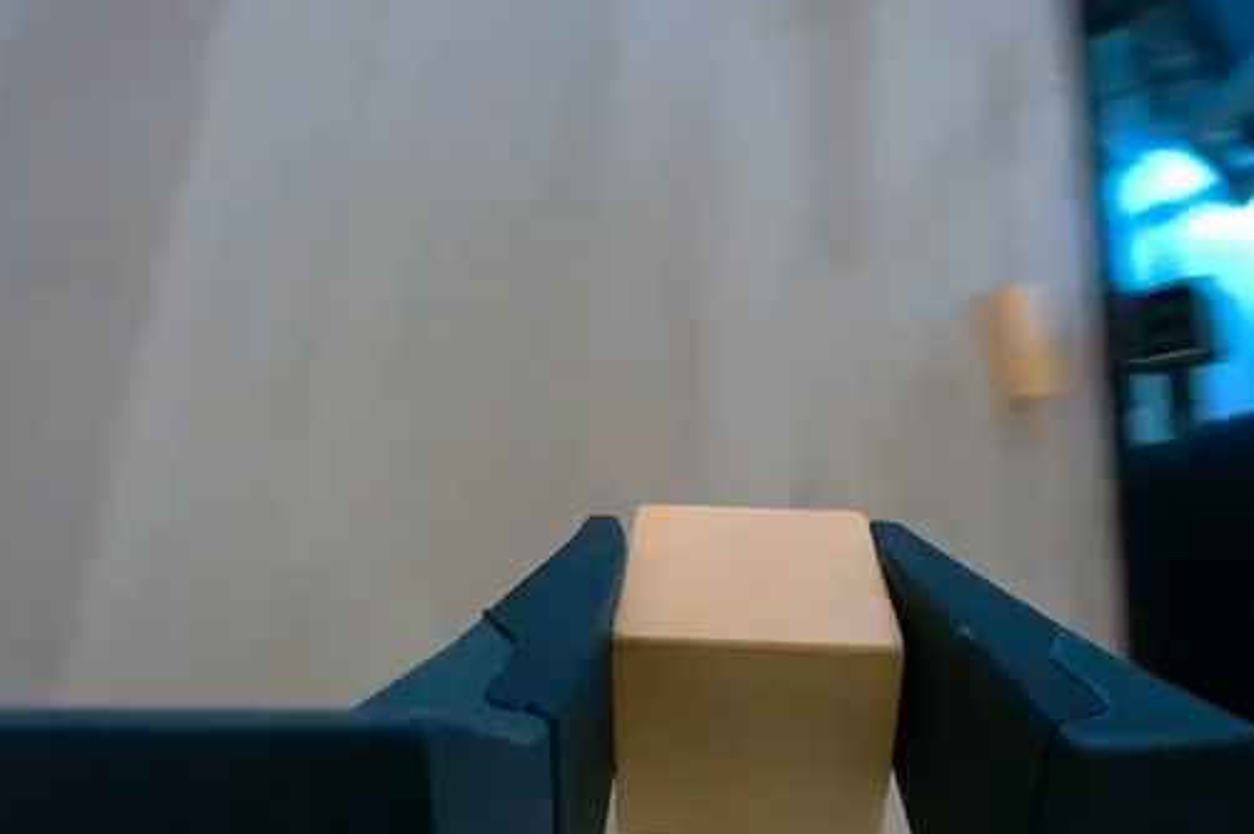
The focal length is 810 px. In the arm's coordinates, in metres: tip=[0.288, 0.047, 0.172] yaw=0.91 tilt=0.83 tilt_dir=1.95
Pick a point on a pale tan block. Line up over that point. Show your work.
Pale tan block: pixel (758, 672)
Where the gripper would land: (751, 559)
Offset right in the picture ≈ -0.011 m
Offset up in the picture ≈ -0.016 m
Picture right, in the arm's axes = (cos(yaw), sin(yaw)) = (cos(0.91), sin(0.91)) = (0.614, 0.790)
Picture up, in the arm's axes = (-sin(yaw), cos(yaw)) = (-0.790, 0.614)
Move = offset right × picture right + offset up × picture up = -0.011 × (0.614, 0.790) + (-0.016) × (-0.790, 0.614) = (0.006, -0.019) m
Target = tip + move = (0.288, 0.047) + (0.006, -0.019) = (0.294, 0.028) m
Distance to move = √(0.006² + (-0.019)²) = 0.01992 m
Lined up already (within 0.02 m)? 0.01992 < 0.02, so yes
